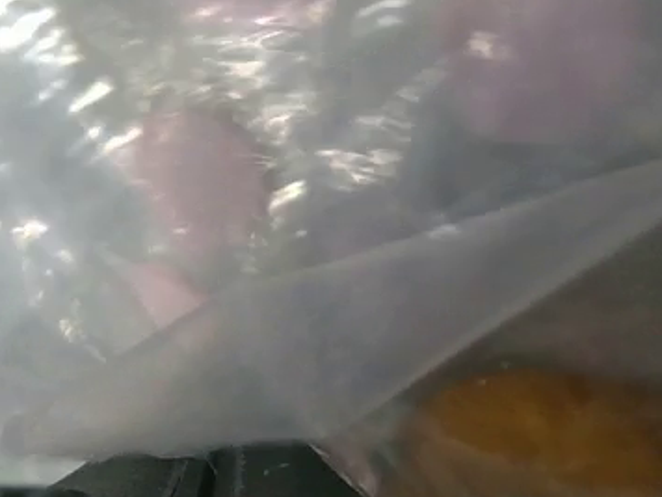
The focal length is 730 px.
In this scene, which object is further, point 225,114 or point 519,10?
point 225,114

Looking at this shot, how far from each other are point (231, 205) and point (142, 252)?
27 mm

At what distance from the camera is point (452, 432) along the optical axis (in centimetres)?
12.5

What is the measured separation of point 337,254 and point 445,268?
0.75 inches

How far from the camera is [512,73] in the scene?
103 mm

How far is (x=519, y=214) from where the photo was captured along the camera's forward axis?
0.11 metres

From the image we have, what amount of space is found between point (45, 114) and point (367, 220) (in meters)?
0.07

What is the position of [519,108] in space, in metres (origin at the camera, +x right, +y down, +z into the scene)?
(0.026, -0.019, 0.105)

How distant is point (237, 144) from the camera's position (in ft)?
0.41

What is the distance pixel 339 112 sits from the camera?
116 millimetres

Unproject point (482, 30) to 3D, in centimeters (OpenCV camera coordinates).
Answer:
(2.0, -2.9, 10.1)

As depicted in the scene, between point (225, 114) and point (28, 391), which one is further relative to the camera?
point (28, 391)

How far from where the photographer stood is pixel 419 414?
0.435 ft

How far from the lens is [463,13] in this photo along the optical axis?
0.10m

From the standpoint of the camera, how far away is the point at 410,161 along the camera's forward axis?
4.55 inches

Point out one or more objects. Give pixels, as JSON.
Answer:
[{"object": "film", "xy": [224, 389]}]

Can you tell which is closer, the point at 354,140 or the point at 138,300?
the point at 354,140

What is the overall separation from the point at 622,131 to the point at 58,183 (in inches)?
4.07
